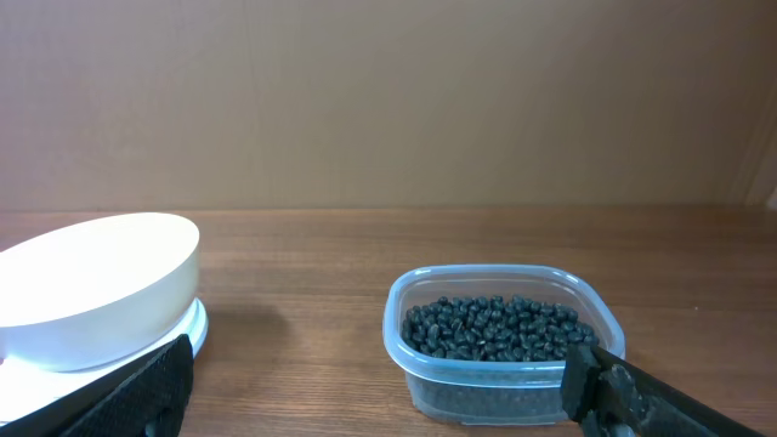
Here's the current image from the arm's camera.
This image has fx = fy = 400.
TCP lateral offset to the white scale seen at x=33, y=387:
0.259 m left
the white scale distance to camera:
0.287 m
